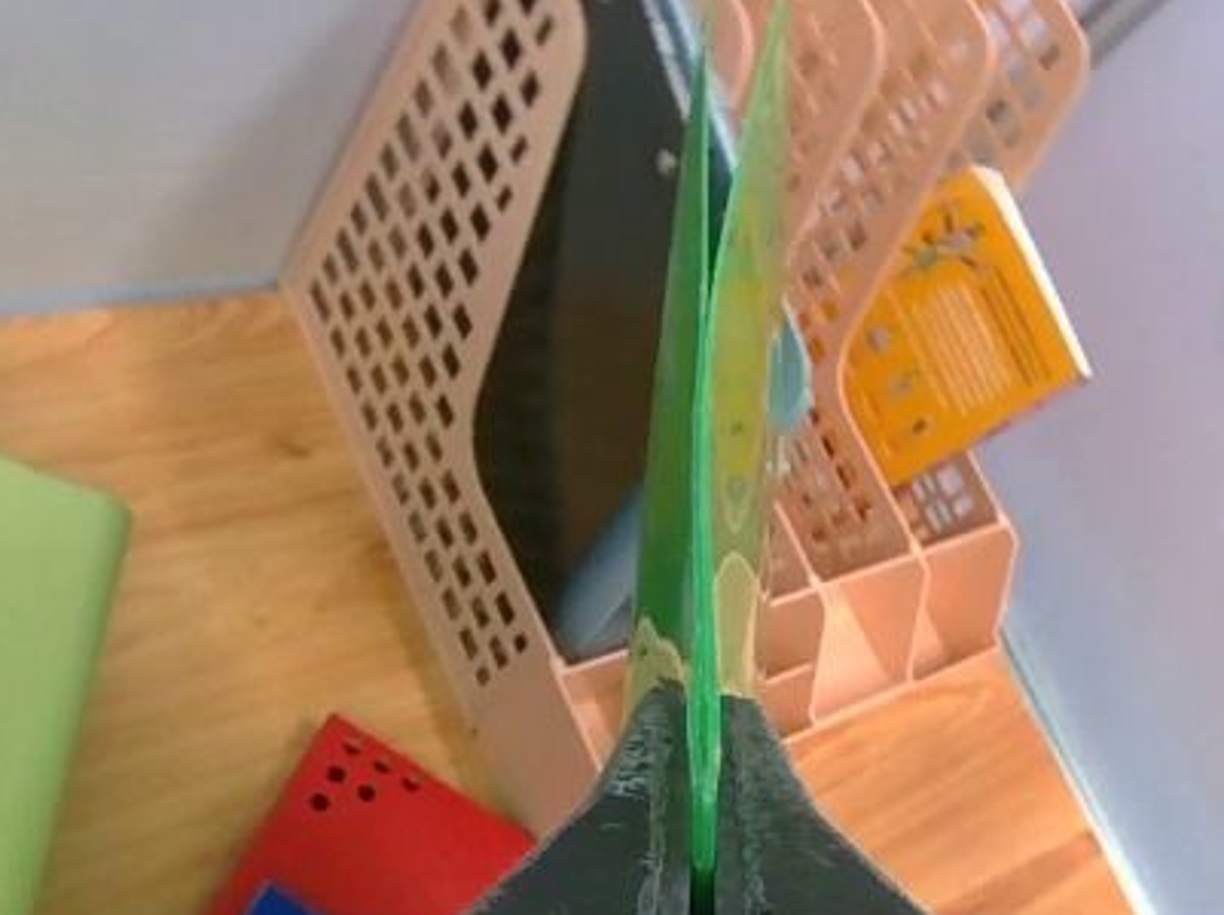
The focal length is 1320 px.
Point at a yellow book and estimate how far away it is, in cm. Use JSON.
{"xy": [966, 346], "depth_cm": 71.6}
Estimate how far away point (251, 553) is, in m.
0.61
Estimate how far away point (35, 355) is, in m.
0.59
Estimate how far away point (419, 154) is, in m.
0.56
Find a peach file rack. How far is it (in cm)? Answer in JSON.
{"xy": [938, 47], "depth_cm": 64.1}
